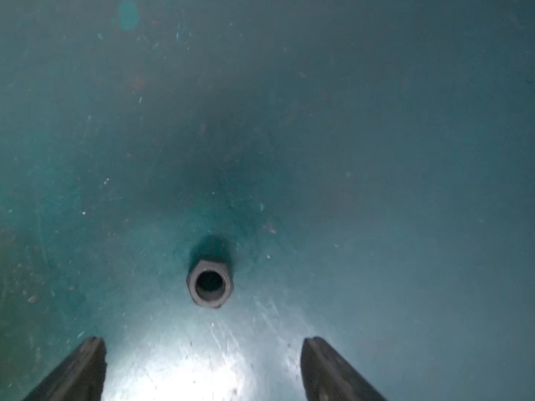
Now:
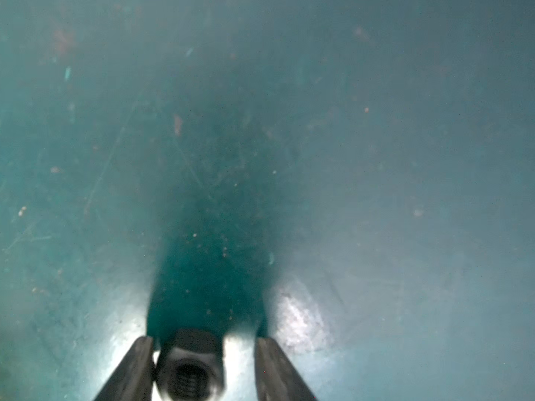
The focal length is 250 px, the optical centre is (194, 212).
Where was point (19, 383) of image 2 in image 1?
[92, 304]
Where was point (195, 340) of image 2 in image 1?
[215, 259]
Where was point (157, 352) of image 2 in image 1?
[189, 275]
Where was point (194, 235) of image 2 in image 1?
[213, 193]
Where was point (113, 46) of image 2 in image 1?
[166, 86]
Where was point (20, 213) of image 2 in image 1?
[105, 183]
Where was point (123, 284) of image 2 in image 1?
[167, 227]
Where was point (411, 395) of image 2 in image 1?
[363, 301]
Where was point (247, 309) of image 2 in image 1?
[247, 242]
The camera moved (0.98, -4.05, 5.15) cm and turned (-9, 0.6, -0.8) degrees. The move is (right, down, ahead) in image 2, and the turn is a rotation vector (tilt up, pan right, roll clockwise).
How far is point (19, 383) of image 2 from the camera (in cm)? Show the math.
In image 1: (92, 304)
Lens distortion: small, but non-square pixels can throw off triangulation
Depth by eye ≈ 10.5 cm
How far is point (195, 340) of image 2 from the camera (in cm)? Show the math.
In image 1: (215, 259)
Lens distortion: small, but non-square pixels can throw off triangulation
Depth by eye ≈ 9.0 cm
